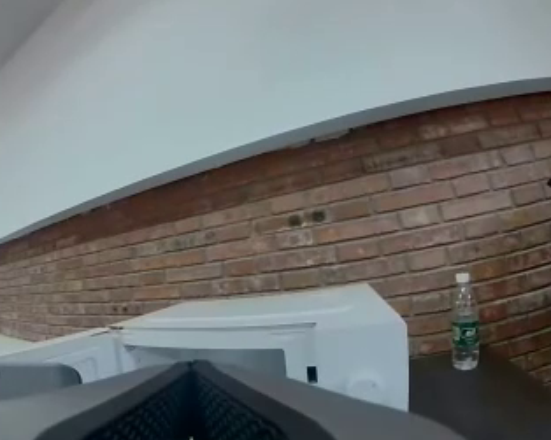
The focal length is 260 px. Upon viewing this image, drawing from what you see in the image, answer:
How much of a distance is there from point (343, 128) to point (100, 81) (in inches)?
39.87

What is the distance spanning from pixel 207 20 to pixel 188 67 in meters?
0.21

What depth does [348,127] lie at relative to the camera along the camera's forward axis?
76.5 centimetres

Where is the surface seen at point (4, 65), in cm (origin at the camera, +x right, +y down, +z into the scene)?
(-216.1, -140.0, 131.1)

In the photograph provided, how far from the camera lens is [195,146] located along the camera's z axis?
78.4 centimetres

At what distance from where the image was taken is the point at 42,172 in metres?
0.97

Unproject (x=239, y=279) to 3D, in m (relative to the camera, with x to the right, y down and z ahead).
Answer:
(-0.112, 0.193, 0.841)

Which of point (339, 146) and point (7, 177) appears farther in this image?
point (7, 177)

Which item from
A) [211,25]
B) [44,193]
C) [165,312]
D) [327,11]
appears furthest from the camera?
[44,193]

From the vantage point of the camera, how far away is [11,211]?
1.03m

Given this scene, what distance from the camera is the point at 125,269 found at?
945 mm

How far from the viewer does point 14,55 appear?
1274 millimetres

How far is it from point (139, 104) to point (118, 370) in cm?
89.5

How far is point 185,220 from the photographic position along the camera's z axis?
906 millimetres

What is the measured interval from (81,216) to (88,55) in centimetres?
82.6

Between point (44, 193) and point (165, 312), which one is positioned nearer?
point (165, 312)

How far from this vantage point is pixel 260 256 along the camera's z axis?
83.5 centimetres

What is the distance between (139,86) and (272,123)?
56.8 cm

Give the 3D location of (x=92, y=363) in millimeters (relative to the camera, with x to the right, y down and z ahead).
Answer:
(-273, 228, 311)

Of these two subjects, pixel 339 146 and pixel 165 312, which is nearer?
pixel 165 312

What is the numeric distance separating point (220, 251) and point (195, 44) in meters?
0.74

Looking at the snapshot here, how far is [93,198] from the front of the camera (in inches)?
34.12

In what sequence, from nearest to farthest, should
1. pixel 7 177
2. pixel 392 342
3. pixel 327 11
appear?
1. pixel 392 342
2. pixel 327 11
3. pixel 7 177
